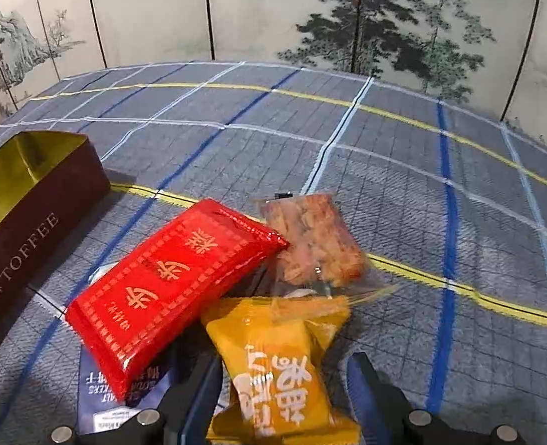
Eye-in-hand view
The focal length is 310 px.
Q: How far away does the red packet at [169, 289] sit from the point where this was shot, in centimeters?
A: 12.7
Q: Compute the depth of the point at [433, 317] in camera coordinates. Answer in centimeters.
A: 14.3
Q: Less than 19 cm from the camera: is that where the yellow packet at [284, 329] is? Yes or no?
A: yes
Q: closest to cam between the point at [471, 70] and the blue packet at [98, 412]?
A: blue packet at [98, 412]
